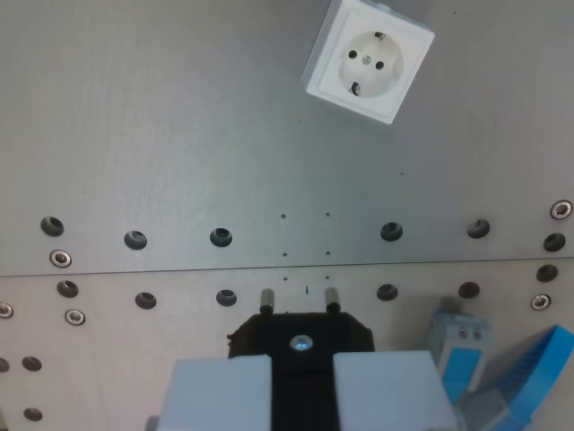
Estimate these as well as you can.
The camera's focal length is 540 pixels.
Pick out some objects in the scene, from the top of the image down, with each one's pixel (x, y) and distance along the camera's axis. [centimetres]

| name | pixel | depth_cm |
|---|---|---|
| white power socket | [366, 56] | 34.8 |
| gray and blue block | [460, 346] | 44.9 |
| gray and blue block | [510, 404] | 48.9 |

